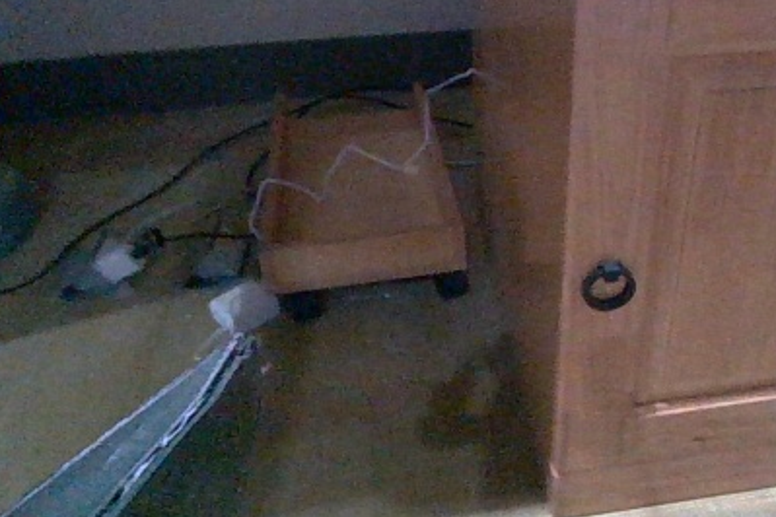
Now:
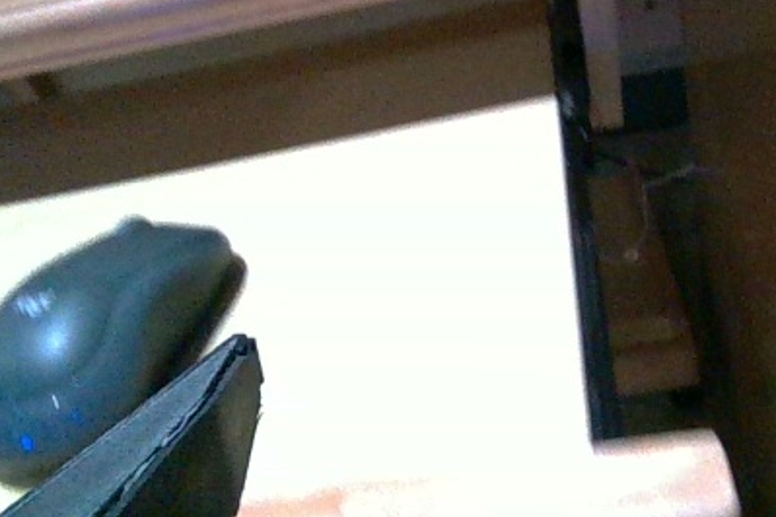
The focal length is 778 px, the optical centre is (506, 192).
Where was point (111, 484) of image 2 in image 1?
on the gripper
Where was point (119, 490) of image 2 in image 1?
on the gripper
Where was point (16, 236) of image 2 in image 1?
out of view
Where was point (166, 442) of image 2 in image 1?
on the gripper
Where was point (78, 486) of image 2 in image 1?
on the gripper
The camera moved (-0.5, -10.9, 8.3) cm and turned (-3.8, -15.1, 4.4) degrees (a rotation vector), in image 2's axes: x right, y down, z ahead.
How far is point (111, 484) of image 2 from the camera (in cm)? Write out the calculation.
In image 1: it moves with the camera, so can't triangulate
Depth by eye ≈ 7.2 cm
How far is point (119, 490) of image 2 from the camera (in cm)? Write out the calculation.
In image 1: it moves with the camera, so can't triangulate
Depth by eye ≈ 7.1 cm
